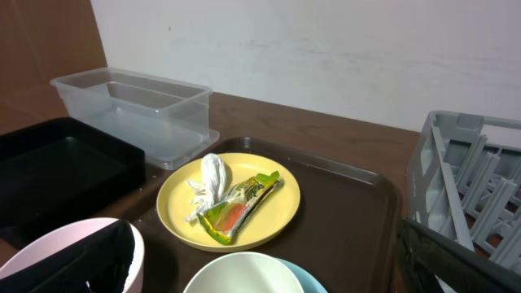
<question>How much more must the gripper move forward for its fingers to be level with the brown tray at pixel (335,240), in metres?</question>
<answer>About 0.159 metres along the axis.</answer>
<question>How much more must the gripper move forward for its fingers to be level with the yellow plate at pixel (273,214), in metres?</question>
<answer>About 0.196 metres along the axis.</answer>
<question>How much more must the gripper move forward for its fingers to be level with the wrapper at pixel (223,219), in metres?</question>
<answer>About 0.178 metres along the axis.</answer>
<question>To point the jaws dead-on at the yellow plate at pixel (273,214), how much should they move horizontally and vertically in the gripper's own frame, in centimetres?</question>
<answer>Go 1.9 centimetres to the right and 14.7 centimetres down.</answer>
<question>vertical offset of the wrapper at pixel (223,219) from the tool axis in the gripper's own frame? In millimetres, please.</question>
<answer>The gripper's vertical error to the wrapper at pixel (223,219), expressed in its own frame, is 140 millimetres down.</answer>
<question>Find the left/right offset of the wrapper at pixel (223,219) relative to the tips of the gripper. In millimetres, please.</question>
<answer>Something like 42 millimetres to the left.</answer>
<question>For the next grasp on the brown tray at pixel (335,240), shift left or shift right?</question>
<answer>Right, no doubt.</answer>
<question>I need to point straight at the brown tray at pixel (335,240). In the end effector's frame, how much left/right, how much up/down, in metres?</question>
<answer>In the gripper frame, pointing the fingers straight at the brown tray at pixel (335,240) calls for a shift of 0.088 metres to the right and 0.154 metres down.</answer>
